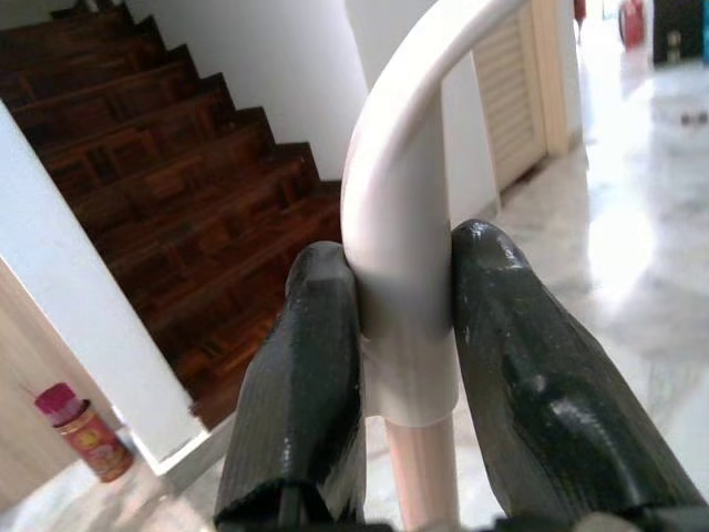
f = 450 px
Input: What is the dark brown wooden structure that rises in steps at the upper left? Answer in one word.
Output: Staircase
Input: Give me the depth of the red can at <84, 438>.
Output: 1.129 meters
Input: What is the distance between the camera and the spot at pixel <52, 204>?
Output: 0.846 meters
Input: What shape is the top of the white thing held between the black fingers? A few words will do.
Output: Curved like a hook
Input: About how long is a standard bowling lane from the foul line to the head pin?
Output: It is 60 feet, or about 18.3 metres, from the foul line to the head pin.
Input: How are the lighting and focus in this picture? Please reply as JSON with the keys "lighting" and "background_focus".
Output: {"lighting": "bright, with glare on the floor at the right", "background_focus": "blurry"}
